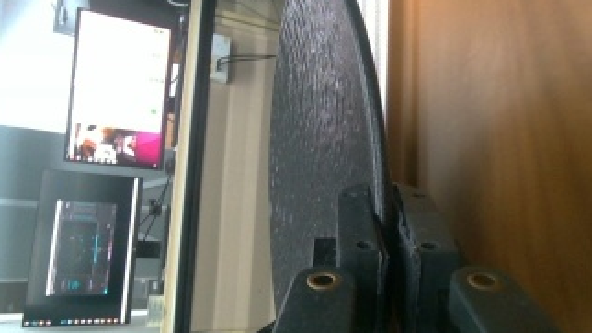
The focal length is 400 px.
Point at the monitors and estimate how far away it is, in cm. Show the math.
Position in the image: (122, 89)
Edge pixels: (112, 163), (126, 19)
Size in pixels = sqrt((126 - 112)**2 + (163 - 19)**2) = 145 px
Real size ~ 59.7 cm
Distance from the camera = focal length * real size / size in pixels = 400 * 59.7 / 145 = 164.7 cm
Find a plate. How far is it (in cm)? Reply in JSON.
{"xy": [322, 140], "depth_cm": 19.0}
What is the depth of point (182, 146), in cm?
122.7
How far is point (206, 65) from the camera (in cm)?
115.1
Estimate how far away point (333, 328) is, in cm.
6.1
